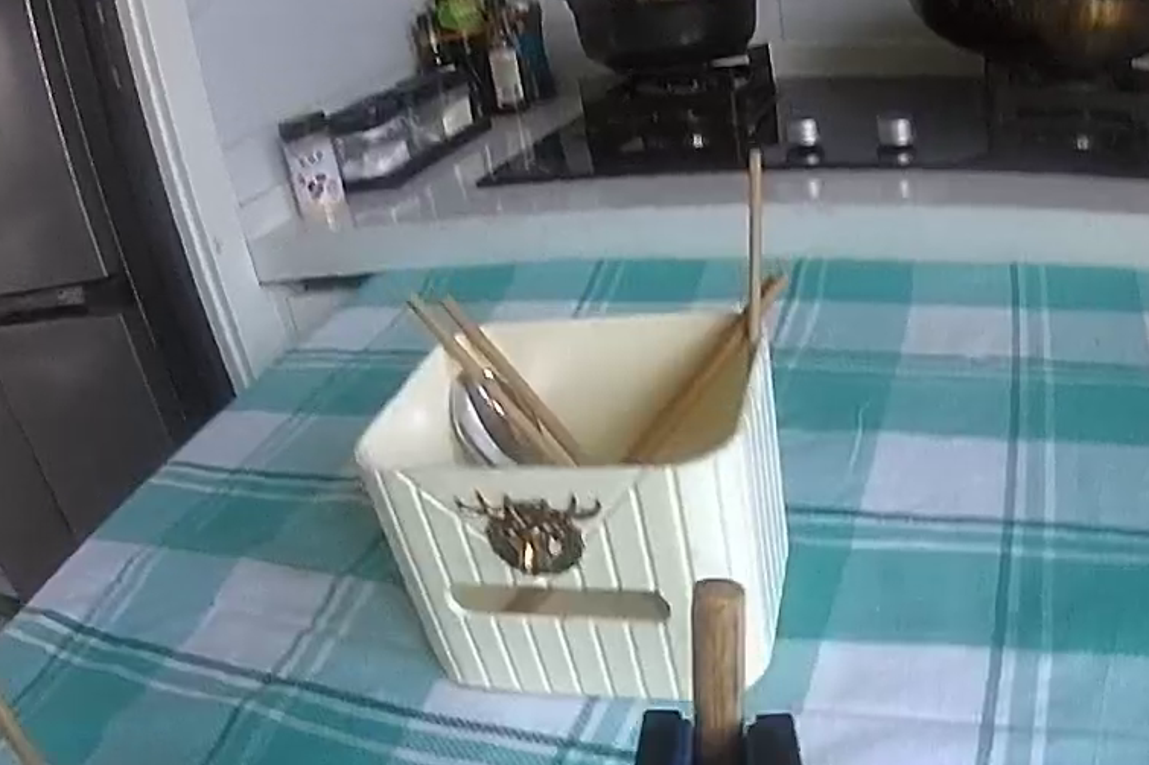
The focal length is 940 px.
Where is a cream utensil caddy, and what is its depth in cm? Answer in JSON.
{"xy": [545, 580], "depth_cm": 37.4}
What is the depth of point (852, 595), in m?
0.450
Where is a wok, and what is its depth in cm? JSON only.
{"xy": [1061, 9], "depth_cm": 74.7}
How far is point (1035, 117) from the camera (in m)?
0.858
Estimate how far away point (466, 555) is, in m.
0.374
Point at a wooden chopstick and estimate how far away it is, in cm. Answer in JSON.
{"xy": [502, 374], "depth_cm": 44.9}
